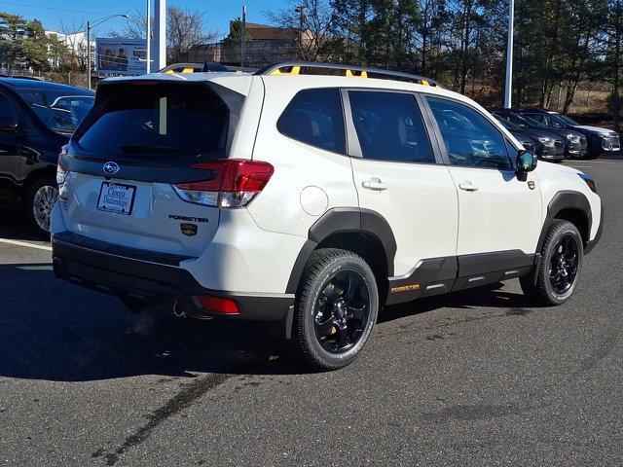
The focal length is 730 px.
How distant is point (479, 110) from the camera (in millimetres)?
5590

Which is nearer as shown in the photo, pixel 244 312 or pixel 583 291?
pixel 244 312

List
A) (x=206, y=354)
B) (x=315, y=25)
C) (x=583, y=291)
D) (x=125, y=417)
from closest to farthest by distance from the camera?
(x=125, y=417) → (x=206, y=354) → (x=583, y=291) → (x=315, y=25)

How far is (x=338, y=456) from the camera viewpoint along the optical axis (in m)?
3.44

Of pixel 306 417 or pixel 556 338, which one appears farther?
pixel 556 338

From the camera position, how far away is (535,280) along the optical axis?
19.9ft

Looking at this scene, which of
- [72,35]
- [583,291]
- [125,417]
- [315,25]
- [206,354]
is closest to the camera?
[125,417]

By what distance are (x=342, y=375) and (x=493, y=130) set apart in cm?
240

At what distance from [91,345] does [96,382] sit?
0.67m

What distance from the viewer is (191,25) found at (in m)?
59.2

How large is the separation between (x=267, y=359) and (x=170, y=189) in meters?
1.40

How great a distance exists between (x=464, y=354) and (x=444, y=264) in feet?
2.08

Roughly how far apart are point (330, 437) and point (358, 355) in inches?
48.6

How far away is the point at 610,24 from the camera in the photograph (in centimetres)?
3869

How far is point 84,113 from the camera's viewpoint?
29.8 ft

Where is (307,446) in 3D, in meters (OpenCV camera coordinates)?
(-0.02, 1.04, 3.54)

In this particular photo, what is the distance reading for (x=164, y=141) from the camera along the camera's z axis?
425 centimetres

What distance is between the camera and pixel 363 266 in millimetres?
4527

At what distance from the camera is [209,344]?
16.5ft

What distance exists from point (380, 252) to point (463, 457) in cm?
157

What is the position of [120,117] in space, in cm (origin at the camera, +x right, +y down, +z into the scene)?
(-121, -74, 461)

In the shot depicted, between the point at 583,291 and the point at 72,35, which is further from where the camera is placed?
the point at 72,35

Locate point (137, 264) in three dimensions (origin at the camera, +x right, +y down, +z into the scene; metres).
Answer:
(-0.98, 0.17, 4.09)
